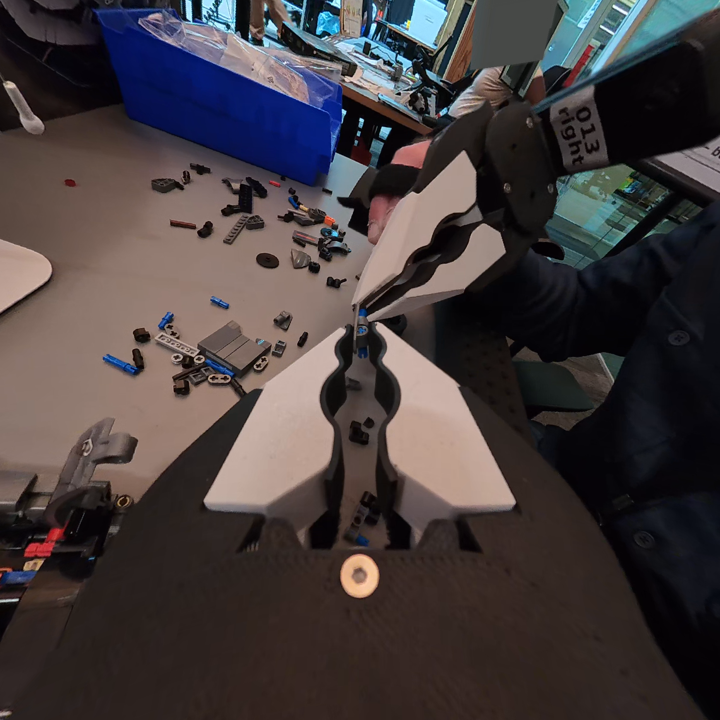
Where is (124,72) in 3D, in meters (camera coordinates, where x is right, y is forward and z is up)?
(-0.295, 0.395, 0.362)

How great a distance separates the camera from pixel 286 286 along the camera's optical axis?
328 millimetres

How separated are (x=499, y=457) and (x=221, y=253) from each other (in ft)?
1.108

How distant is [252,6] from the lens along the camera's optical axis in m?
1.198

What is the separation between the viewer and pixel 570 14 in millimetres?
3919

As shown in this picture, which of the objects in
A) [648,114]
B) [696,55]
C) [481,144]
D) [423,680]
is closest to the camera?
[423,680]

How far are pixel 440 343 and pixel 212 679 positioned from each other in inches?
12.41

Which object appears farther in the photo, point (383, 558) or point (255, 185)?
point (255, 185)

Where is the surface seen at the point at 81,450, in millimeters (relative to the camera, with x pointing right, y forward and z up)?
(-95, 107, -31)

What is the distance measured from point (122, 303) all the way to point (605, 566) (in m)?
0.315

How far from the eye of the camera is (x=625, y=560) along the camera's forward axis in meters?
0.278

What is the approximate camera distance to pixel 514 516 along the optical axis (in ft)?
0.200

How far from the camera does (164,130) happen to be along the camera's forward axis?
44.5cm

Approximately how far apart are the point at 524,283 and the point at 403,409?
1.122ft

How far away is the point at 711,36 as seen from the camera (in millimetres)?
111

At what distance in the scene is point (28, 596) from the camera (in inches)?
4.39

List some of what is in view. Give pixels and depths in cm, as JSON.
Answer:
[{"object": "blue bin", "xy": [231, 105], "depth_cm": 41.2}, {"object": "pin", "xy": [362, 312], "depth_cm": 16.1}, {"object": "grey table", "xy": [91, 269], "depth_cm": 26.0}]

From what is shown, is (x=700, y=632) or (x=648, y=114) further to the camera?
(x=700, y=632)
